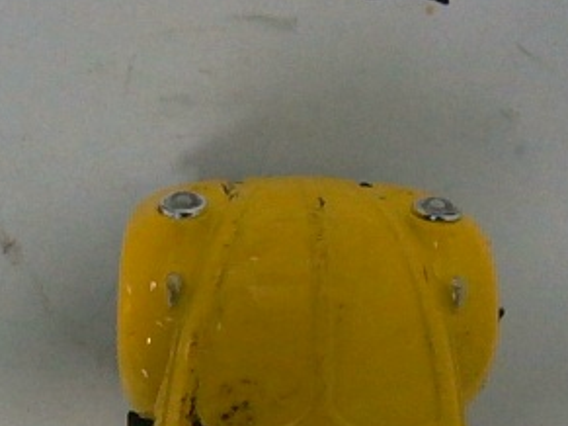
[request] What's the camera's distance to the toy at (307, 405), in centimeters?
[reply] 8.1 cm or so.
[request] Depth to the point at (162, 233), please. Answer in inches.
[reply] 3.4 in.
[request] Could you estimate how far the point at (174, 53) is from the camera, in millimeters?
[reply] Estimated at 111 mm.
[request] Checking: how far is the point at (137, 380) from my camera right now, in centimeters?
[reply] Somewhere near 8.6 cm.
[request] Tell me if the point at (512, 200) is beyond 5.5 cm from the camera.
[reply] yes
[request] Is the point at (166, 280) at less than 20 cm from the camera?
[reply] yes
